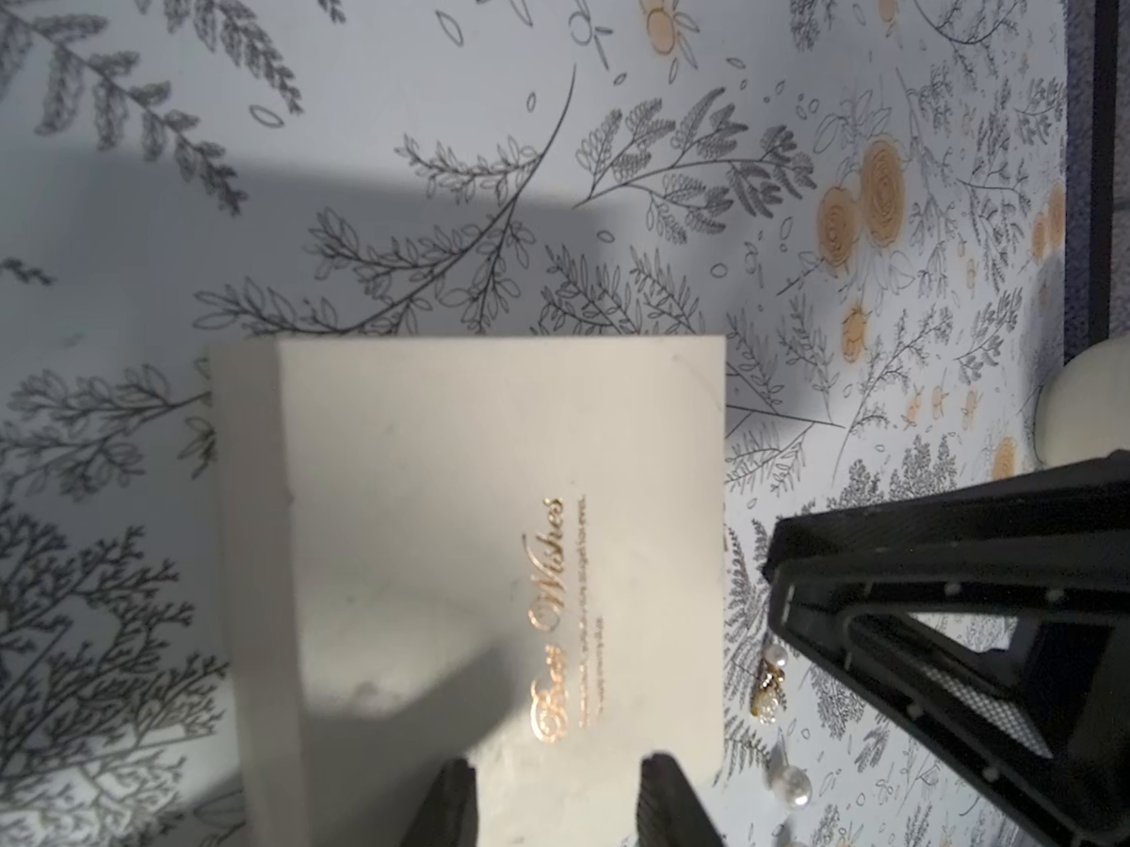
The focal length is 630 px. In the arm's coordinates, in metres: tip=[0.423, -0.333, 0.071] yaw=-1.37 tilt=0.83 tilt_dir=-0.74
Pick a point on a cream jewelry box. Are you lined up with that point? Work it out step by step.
Cream jewelry box: at (475, 492)
Going straight down, the gripper lands at: (507, 758)
Gap right in the picture: about -0.008 m
Gap up in the picture: about 0.040 m
Picture right, in the arm's axes = (cos(yaw), sin(yaw)) = (cos(-1.37), sin(-1.37)) = (0.199, -0.980)
Picture up, in the arm's axes = (-sin(yaw), cos(yaw)) = (0.980, 0.199)
Move = gap right * picture right + gap up * picture up = -0.008 * (0.199, -0.980) + 0.040 * (0.980, 0.199) = (0.038, 0.016) m
Target = tip + move = (0.423, -0.333) + (0.038, 0.016) = (0.461, -0.317) m
Distance to move = sqrt(0.038^2 + 0.016^2) = 0.041 m
Lined up (within 0.02 m)? 0.041 >= 0.02, so no
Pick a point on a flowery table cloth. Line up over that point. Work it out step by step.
Flowery table cloth: at (54, 124)
Going straight down, the gripper lands at: (507, 758)
Gap right in the picture: about -0.055 m
Gap up in the picture: about 0.090 m
Picture right, in the arm's axes = (cos(yaw), sin(yaw)) = (cos(-1.37), sin(-1.37)) = (0.199, -0.980)
Picture up, in the arm's axes = (-sin(yaw), cos(yaw)) = (0.980, 0.199)
Move = gap right * picture right + gap up * picture up = -0.055 * (0.199, -0.980) + 0.090 * (0.980, 0.199) = (0.077, 0.072) m
Target = tip + move = (0.423, -0.333) + (0.077, 0.072) = (0.500, -0.261) m
Distance to move = sqrt(0.077^2 + 0.072^2) = 0.105 m
Lined up to begin with (within 0.02 m)? 0.105 >= 0.02, so no
